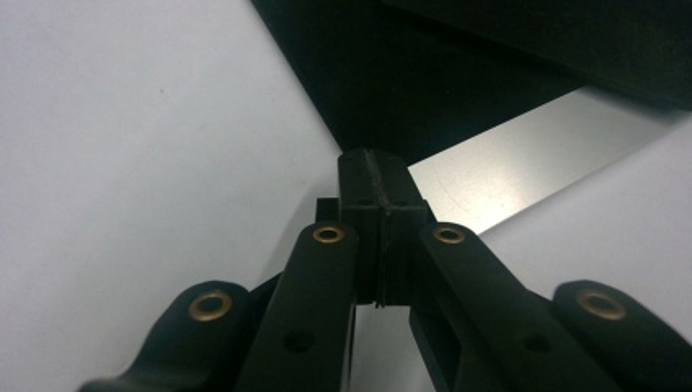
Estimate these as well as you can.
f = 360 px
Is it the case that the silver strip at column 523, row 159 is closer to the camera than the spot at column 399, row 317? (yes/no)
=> No
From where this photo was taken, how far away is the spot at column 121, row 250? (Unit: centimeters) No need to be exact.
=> Estimated at 10 centimeters.
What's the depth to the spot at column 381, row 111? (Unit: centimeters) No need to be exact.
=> Its depth is about 12 centimeters.
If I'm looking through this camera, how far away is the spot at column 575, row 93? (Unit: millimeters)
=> Estimated at 140 millimeters.
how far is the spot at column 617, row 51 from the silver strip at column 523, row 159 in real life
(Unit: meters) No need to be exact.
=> Just about 0.07 meters.
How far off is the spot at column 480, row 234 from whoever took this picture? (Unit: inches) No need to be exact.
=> 4 inches, roughly.
